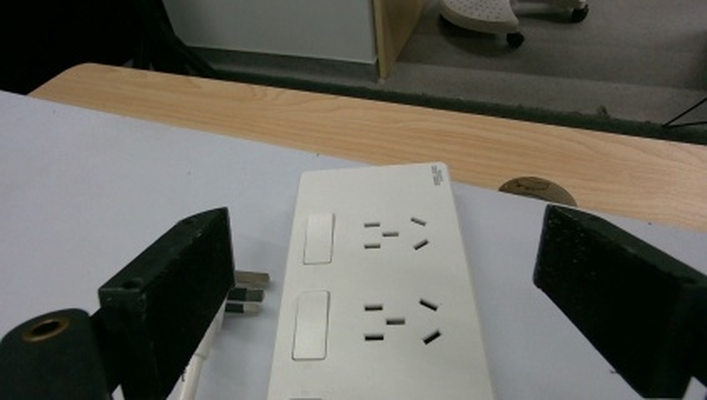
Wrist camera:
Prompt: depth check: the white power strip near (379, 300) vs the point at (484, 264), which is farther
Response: The point at (484, 264), by depth.

